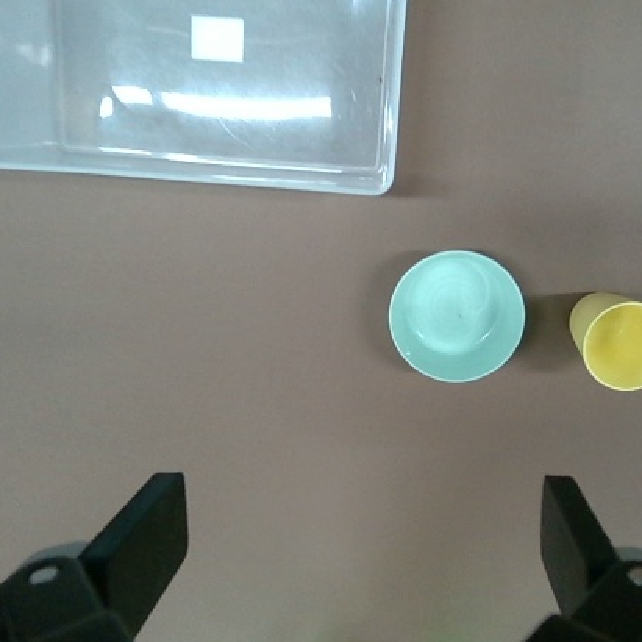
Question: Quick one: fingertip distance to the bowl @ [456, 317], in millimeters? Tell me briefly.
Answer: It measures 405 mm.

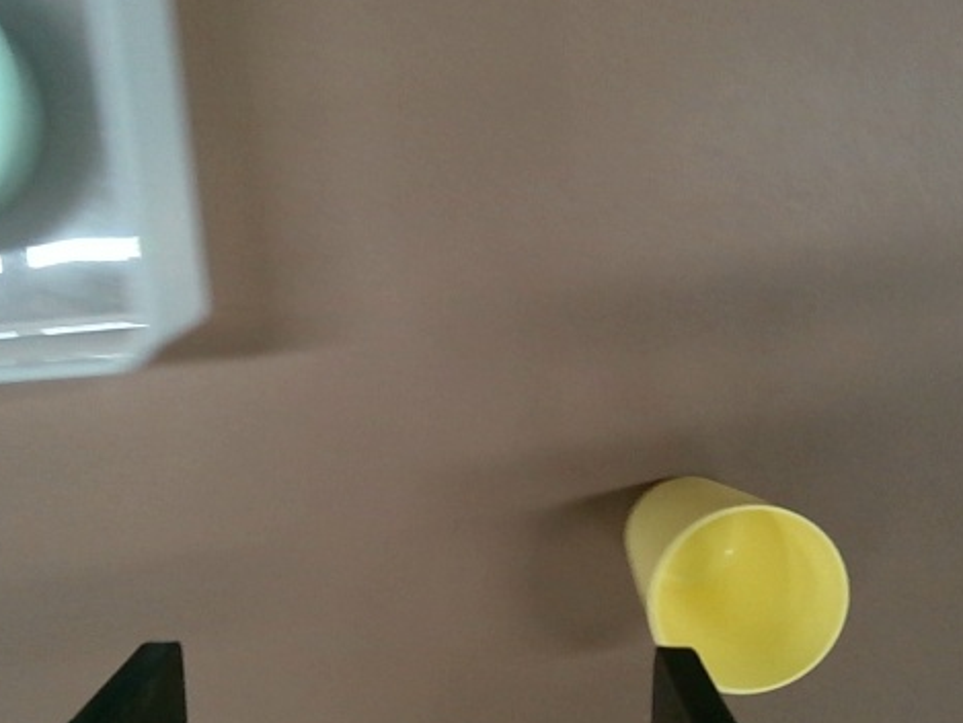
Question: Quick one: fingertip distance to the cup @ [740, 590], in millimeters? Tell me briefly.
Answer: It measures 228 mm.

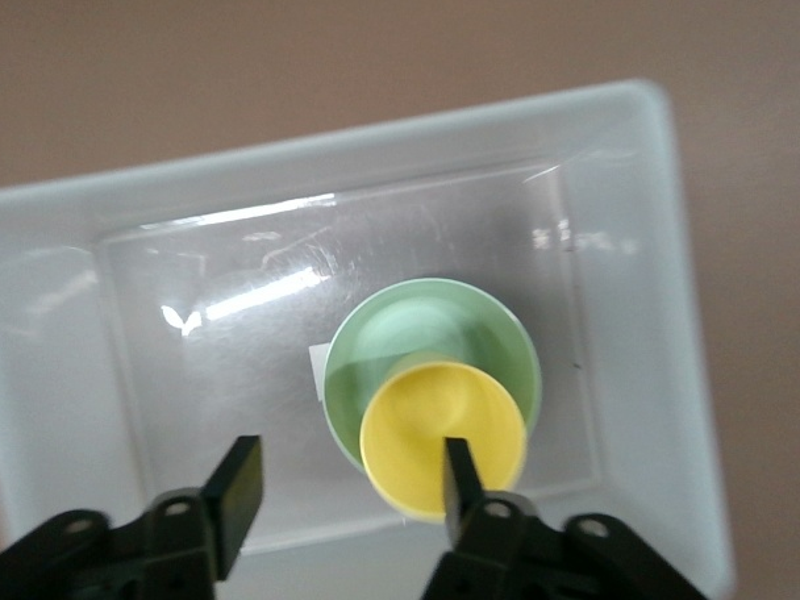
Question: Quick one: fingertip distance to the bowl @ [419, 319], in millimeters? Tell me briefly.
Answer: It measures 168 mm.

